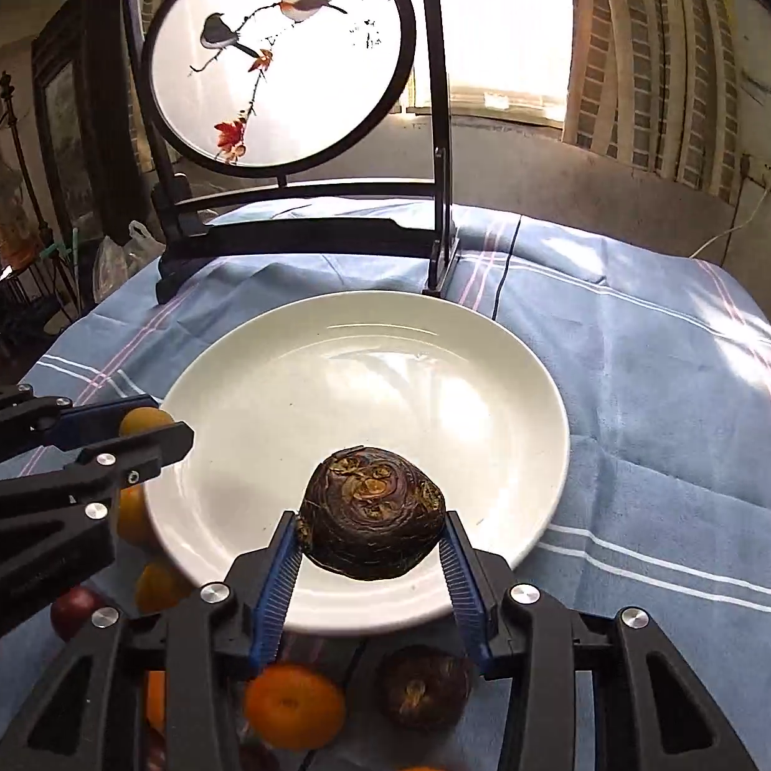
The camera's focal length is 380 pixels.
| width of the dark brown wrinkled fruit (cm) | 4.2 |
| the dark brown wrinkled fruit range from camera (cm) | 10.4 |
